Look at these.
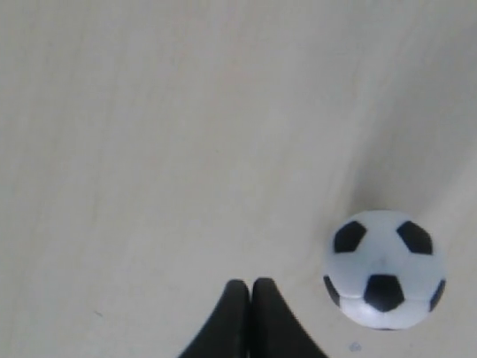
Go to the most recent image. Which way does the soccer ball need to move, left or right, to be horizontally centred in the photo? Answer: left
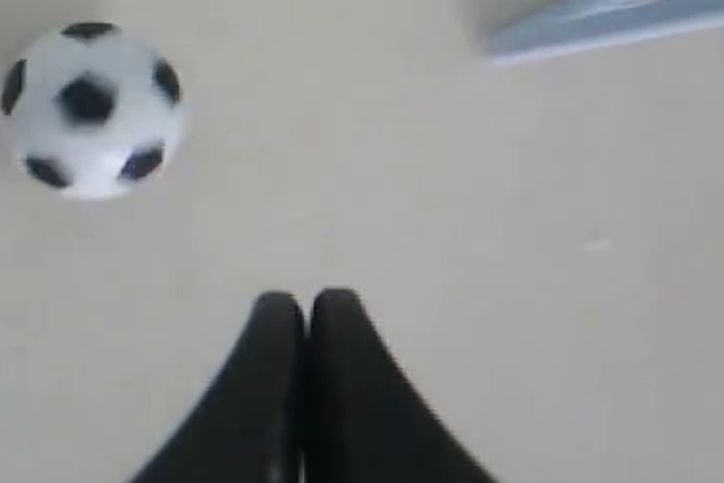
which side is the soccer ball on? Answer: left
